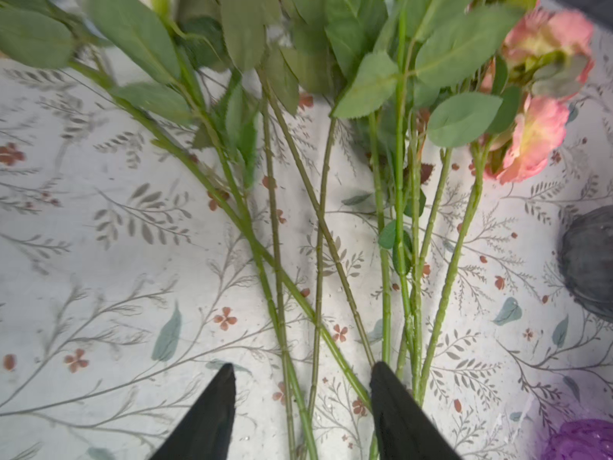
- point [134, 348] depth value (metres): 0.161
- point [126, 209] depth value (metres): 0.171
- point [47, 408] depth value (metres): 0.146
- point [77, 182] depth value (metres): 0.167
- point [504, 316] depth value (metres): 0.230
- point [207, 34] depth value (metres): 0.181
